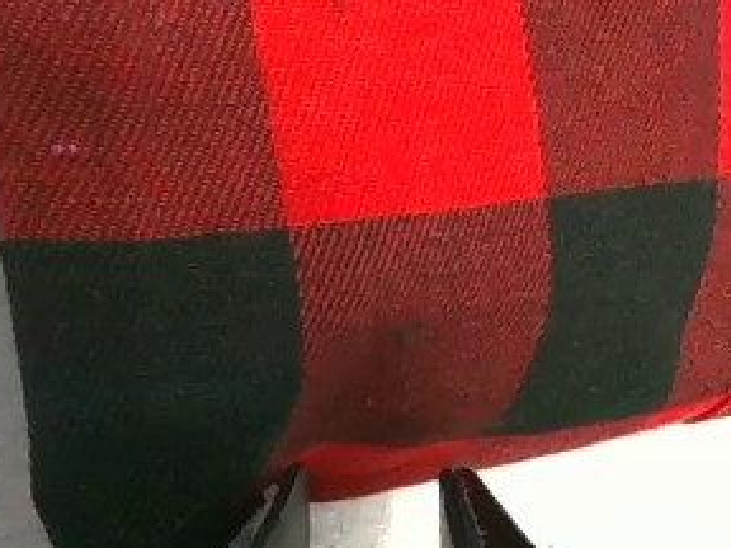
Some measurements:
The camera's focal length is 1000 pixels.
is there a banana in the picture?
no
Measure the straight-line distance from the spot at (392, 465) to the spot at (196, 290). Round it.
about 2 in
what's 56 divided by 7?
8
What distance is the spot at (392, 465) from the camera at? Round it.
about 6 in
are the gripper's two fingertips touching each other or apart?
apart
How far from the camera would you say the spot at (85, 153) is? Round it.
about 4 in
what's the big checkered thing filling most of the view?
a piece of plaid fabric
